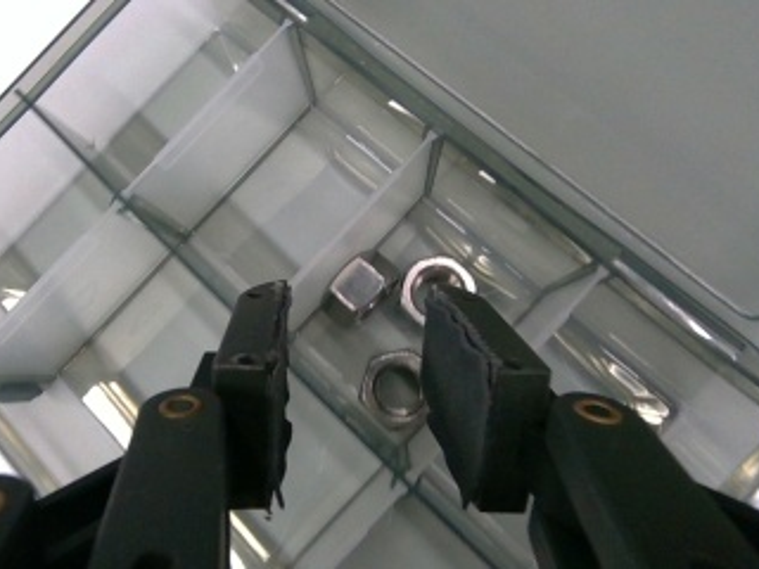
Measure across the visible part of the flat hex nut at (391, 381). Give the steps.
True size ≈ 2.2 cm
Opposite edges: (391, 352), (391, 427)
Size in pixels = 427 − 352 = 75 px
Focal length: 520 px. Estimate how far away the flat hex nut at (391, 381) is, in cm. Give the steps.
Depth = focal length × true size / size in pixels = 520 × 2.2 / 75 = 15.3 cm
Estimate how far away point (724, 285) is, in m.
0.138
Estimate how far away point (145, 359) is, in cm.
16.7
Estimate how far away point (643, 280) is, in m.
0.121
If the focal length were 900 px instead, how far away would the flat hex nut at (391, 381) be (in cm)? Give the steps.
Depth = focal length × true size / size in pixels = 900 × 2.2 / 75 = 26.4 cm
